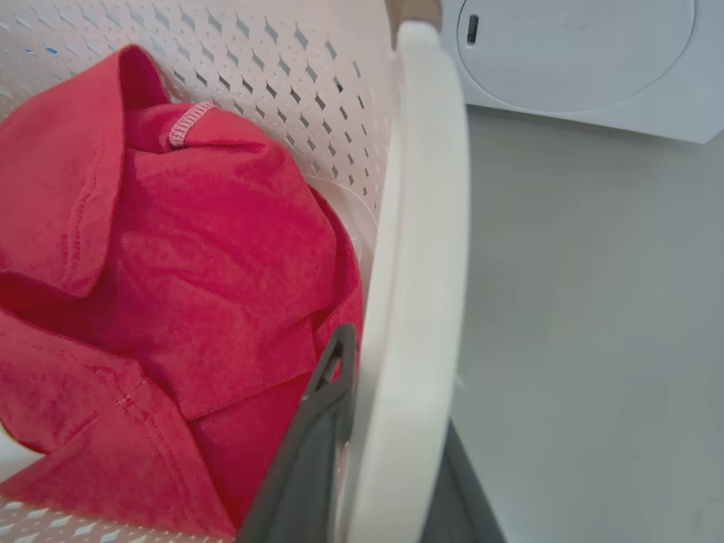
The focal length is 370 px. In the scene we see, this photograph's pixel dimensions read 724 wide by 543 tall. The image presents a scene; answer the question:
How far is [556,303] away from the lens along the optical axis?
0.23 metres

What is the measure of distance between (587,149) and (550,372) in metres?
0.15

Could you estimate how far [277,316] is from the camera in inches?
6.15

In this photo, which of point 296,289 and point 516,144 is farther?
point 516,144

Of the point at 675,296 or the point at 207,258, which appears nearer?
the point at 207,258

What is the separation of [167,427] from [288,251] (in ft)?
0.28

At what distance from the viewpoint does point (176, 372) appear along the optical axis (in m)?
0.15

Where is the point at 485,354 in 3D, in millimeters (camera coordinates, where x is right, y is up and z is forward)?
(76, -51, 223)

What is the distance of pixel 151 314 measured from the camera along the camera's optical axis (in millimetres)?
155

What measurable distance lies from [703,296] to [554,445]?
13.2cm

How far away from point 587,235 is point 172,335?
0.806 feet

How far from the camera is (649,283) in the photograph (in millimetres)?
227

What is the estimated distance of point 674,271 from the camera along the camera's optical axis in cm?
22.6

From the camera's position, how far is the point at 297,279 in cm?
16.2

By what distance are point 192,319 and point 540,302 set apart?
0.655 ft

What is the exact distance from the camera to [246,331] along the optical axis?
0.15m

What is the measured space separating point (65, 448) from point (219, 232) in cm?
10.5

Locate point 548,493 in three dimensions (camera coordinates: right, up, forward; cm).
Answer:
(10.8, -12.8, 20.0)

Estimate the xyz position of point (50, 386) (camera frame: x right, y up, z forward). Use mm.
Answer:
(-119, -44, 135)

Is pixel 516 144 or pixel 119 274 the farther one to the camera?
pixel 516 144

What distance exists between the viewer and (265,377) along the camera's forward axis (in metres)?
0.15
